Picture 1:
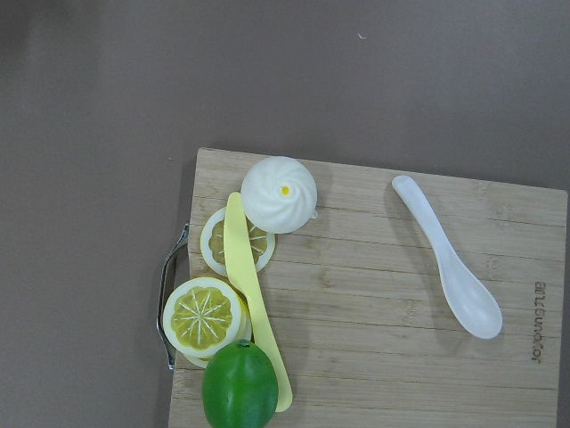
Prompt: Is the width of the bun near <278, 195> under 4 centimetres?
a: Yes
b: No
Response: b

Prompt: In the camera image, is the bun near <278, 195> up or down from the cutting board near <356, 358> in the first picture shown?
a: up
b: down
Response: a

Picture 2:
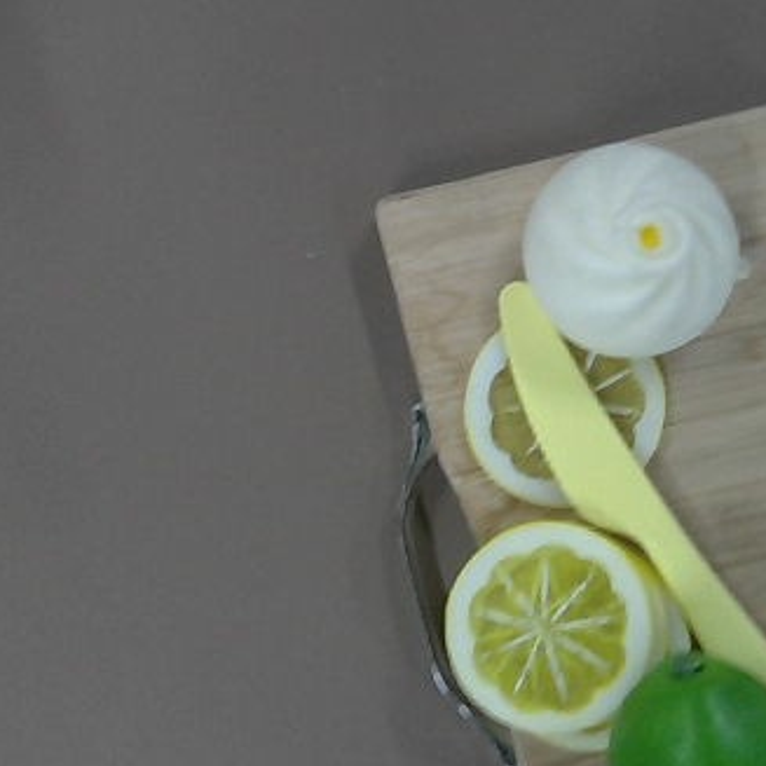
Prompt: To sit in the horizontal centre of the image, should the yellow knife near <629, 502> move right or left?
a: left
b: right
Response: a

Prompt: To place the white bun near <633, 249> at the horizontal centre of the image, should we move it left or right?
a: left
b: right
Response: a

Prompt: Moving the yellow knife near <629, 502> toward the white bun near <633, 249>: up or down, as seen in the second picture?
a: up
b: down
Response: a

